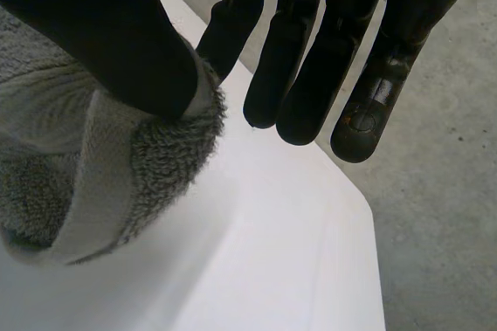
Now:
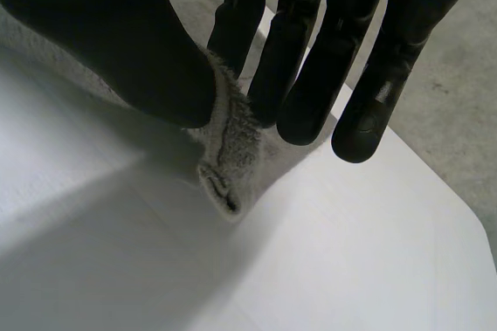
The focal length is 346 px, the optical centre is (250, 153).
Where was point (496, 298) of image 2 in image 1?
[373, 268]
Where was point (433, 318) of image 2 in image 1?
[313, 289]
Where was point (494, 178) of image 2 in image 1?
[380, 166]
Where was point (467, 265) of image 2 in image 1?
[351, 242]
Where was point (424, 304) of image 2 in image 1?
[306, 278]
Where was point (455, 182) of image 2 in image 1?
[349, 170]
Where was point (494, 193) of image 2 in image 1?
[380, 179]
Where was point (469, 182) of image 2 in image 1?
[361, 170]
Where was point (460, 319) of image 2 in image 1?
[337, 288]
